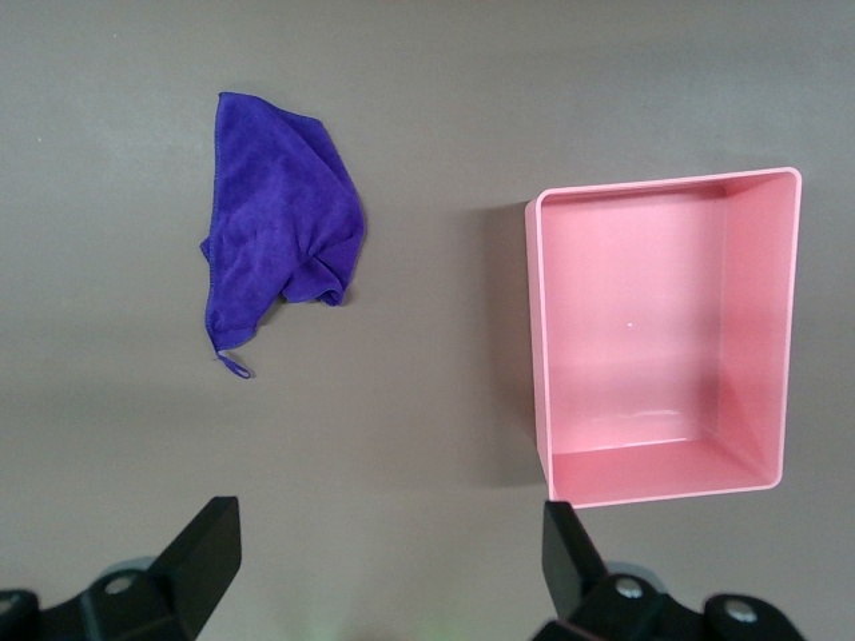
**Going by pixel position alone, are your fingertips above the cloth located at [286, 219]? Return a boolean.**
False.

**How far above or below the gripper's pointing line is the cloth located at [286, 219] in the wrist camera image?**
122 mm up.

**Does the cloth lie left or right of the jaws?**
Left.

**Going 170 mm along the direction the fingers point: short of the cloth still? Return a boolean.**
True

